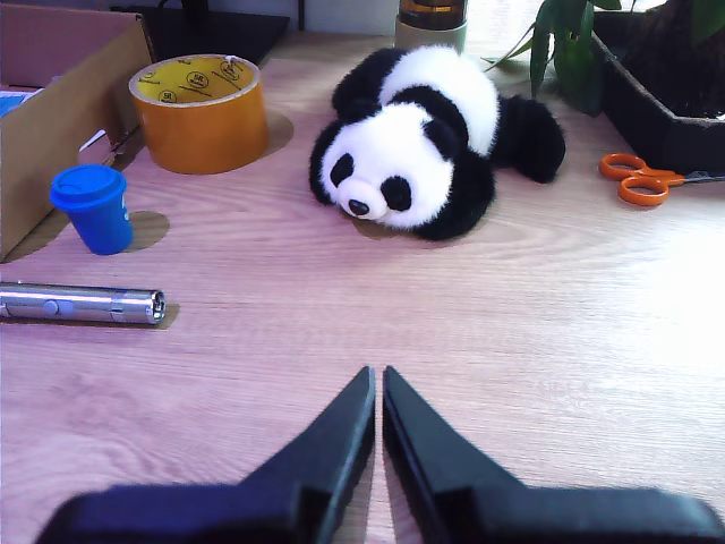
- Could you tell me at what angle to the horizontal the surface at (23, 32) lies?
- 89°
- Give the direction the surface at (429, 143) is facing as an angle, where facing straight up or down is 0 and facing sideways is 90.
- 41°
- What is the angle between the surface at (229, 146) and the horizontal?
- 87°
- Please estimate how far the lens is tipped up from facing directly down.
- 45°
